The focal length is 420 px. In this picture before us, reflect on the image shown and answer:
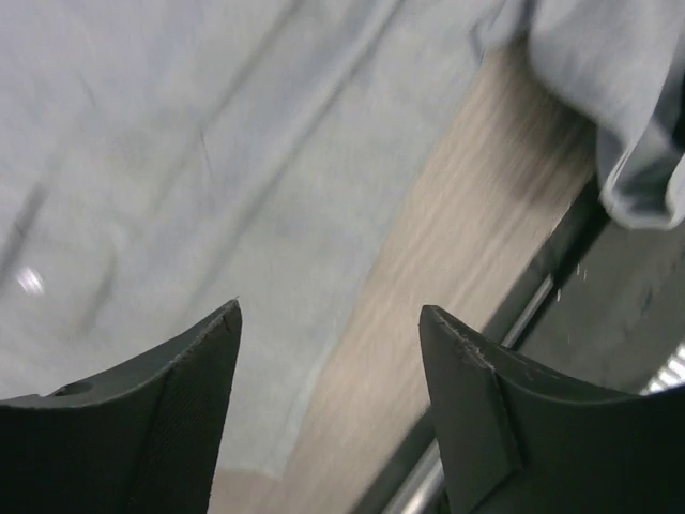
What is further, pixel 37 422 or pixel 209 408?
pixel 209 408

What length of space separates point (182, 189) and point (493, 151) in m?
0.20

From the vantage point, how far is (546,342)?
0.987ft

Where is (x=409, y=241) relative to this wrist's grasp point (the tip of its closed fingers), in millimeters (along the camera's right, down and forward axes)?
(47, -30, 130)

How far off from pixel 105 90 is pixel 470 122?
0.23 m

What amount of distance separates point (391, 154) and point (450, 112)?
4.6 cm

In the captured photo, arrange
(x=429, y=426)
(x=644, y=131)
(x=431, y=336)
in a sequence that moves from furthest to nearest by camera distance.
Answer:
(x=429, y=426), (x=644, y=131), (x=431, y=336)

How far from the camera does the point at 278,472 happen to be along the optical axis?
0.30 metres

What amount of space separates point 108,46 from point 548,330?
1.121 feet

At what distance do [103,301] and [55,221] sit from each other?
2.29 inches

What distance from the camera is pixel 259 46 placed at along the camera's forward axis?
9.79 inches

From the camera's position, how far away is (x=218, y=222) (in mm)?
268

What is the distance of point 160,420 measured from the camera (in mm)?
79

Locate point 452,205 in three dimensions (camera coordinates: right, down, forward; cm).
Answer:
(7.2, -3.6, 27.6)

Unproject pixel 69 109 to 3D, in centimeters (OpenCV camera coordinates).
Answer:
(-16.7, -9.1, 25.3)

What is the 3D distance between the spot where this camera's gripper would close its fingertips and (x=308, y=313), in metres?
0.14

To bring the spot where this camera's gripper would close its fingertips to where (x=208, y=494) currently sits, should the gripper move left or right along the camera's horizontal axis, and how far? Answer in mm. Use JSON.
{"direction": "left", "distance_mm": 33}

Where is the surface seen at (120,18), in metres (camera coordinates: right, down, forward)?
(-0.132, -0.142, 0.245)

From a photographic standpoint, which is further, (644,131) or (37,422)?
(644,131)

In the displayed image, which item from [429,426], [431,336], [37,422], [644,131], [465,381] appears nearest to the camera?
[37,422]

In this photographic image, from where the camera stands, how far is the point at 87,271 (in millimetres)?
268

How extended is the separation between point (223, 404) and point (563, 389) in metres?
0.09

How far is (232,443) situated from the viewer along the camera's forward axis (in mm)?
295

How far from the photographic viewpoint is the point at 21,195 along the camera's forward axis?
10.19 inches

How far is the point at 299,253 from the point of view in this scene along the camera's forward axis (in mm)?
276

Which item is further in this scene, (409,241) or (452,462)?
(409,241)

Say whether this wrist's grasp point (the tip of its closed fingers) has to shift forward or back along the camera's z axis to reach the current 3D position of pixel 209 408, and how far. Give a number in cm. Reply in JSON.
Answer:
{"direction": "back", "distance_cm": 3.8}
